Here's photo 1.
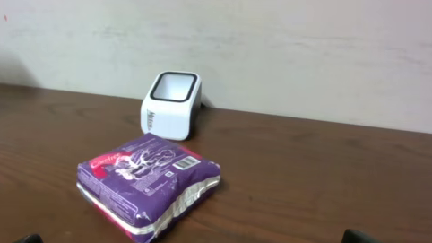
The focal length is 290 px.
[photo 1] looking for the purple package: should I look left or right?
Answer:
left
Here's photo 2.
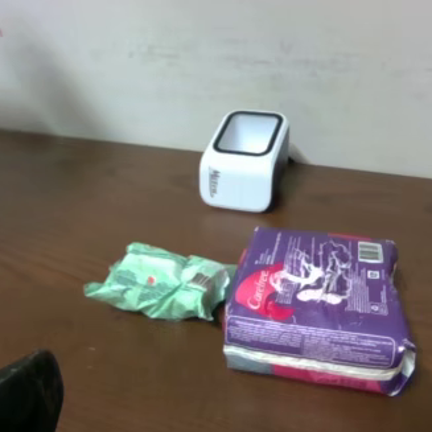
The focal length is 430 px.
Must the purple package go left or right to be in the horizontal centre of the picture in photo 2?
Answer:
left
